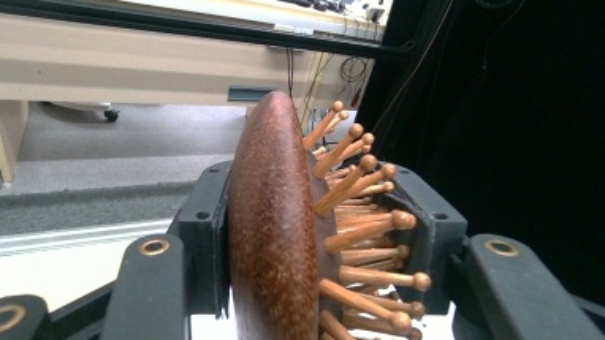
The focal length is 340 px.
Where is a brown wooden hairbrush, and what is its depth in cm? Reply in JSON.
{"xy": [289, 244], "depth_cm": 7.0}
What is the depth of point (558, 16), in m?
1.004
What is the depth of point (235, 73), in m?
1.362
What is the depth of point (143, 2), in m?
1.050
